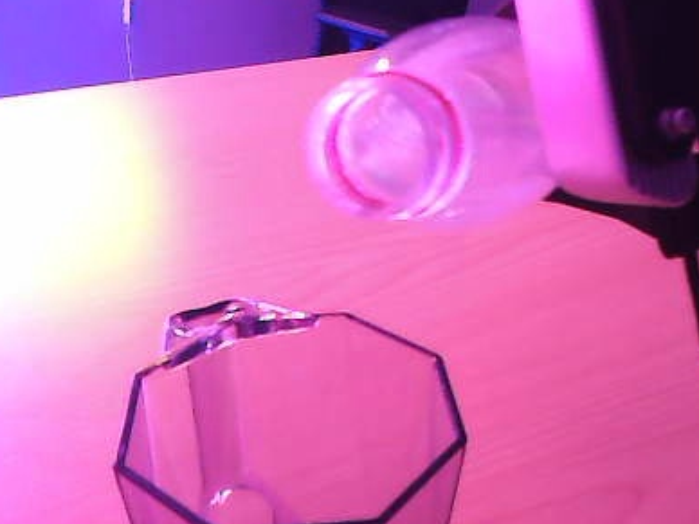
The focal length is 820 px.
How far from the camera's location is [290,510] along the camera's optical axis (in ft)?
0.892

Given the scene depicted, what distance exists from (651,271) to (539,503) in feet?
0.659

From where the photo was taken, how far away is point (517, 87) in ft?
0.678

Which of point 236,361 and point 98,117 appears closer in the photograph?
point 236,361

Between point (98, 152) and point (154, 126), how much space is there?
0.197ft

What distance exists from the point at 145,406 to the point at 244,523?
7.9 cm

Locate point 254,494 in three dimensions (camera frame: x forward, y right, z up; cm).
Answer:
(27.6, -3.2, -7.8)

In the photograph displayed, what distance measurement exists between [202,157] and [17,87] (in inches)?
56.21

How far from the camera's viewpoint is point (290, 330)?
8.91 inches

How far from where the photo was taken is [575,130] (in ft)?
0.617

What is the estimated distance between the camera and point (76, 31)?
6.053 feet

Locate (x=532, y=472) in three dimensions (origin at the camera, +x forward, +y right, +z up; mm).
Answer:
(317, 72, -83)

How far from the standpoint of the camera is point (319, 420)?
0.243 m

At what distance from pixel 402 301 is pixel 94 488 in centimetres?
18.0

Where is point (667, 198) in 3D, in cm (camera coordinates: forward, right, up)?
(18.2, 7.2, 1.4)

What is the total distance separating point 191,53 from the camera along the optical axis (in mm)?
1971

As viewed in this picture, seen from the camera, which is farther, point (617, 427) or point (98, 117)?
point (98, 117)

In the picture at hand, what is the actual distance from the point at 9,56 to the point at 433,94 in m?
1.838

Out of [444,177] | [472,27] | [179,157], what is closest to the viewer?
[444,177]

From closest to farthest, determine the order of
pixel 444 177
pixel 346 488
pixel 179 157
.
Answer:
pixel 444 177, pixel 346 488, pixel 179 157

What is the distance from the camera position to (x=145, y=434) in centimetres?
21.0

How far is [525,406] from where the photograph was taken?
0.351 metres

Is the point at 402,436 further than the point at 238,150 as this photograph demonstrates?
No
